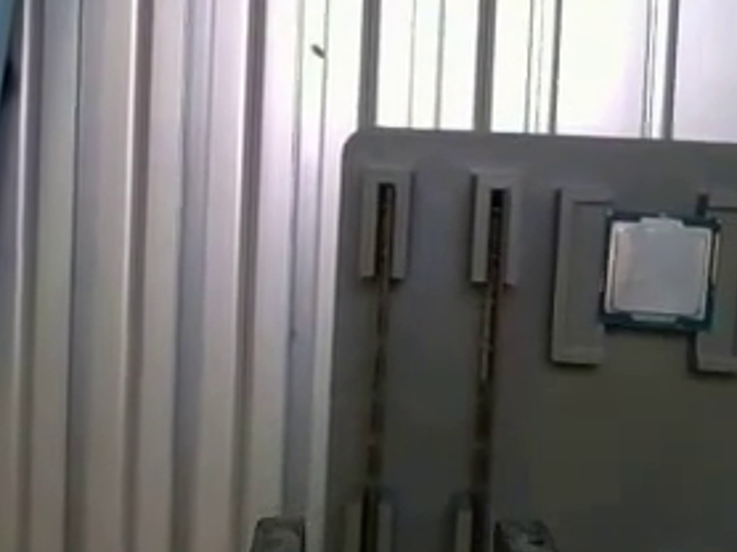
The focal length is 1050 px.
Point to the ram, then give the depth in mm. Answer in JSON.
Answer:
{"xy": [377, 388], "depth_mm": 354}

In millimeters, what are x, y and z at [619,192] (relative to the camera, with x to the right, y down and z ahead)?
(82, -27, 347)

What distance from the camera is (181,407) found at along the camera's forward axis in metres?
0.37

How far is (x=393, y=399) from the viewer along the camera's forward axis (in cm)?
35.6

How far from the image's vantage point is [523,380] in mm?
355

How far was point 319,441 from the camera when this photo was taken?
1.209 feet

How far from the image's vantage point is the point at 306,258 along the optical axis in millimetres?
365

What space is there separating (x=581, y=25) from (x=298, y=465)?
0.591ft

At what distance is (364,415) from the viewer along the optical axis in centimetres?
35.7

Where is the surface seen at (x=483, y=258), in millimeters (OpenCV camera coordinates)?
(37, -6, 341)

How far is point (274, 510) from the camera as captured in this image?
370 mm

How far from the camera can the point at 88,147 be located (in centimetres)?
36.7

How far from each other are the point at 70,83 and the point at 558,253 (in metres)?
0.18

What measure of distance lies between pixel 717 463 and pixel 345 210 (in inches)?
5.90

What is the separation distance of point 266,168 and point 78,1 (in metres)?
0.09
